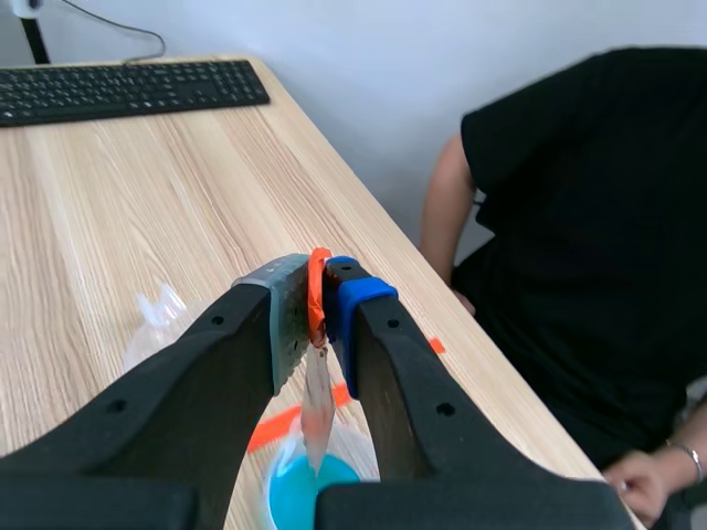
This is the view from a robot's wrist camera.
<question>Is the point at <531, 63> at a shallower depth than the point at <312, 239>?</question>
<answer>nope</answer>
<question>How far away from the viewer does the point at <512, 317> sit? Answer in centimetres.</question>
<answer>approximately 67.7 cm</answer>
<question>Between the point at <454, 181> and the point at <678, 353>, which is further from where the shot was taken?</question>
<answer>the point at <454, 181></answer>
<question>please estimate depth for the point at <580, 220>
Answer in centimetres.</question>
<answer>approximately 58.5 cm</answer>
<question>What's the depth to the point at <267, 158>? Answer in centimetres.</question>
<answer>approximately 64.1 cm</answer>
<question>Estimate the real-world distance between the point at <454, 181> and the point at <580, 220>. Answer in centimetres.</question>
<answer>approximately 20.8 cm</answer>
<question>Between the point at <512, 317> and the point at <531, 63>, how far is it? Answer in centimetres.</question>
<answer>approximately 44.2 cm</answer>
